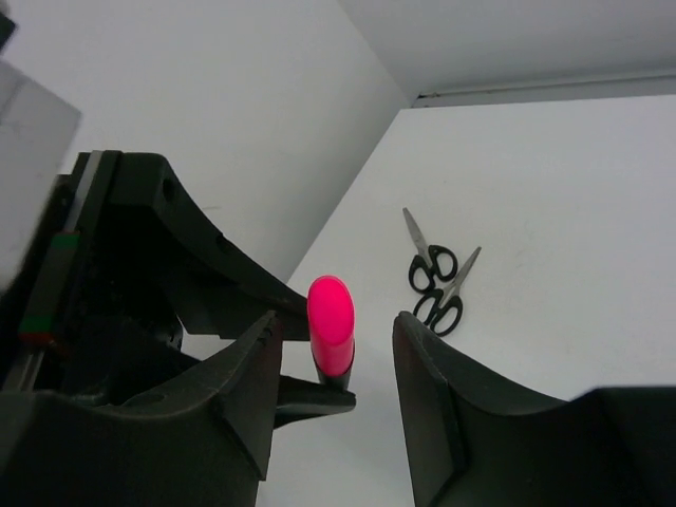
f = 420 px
**Splitting the image with a vertical line between the scissors located at (439, 308) and the pink highlighter located at (330, 301), is the pink highlighter located at (330, 301) in the left or right part?**
left

**Would a left-to-right scan of this photo reach the scissors located at (439, 308) before the pink highlighter located at (330, 301)?**
no

**If an ultrasonic sensor beside the lens pinged both, which echo would return first: the pink highlighter located at (330, 301) or the scissors located at (439, 308)?**
the pink highlighter

